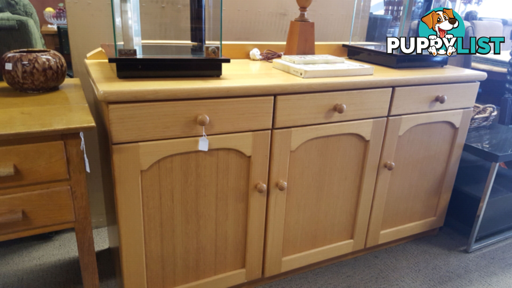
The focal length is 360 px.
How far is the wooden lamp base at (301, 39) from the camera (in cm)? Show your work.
Edges: (299, 21), (299, 54)
Physical span ≈ 12.8 cm
Span in the image = 54 − 21 = 33 px
Depth = focal length × physical span ÷ span in the image = 360 × 12.8 ÷ 33 = 139.6 cm
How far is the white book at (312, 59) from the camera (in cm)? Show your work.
Edges: (282, 60), (344, 58)
Physical span ≈ 21.6 cm
Span in the image = √((344 − 282)² + (60 − 58)²) = 62 px
Depth = focal length × physical span ÷ span in the image = 360 × 21.6 ÷ 62 = 125.4 cm
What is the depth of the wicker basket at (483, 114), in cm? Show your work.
Edges: (471, 115), (496, 115)
Physical span ≈ 11.8 cm
Span in the image = 496 − 471 = 25 px
Depth = focal length × physical span ÷ span in the image = 360 × 11.8 ÷ 25 = 169.9 cm
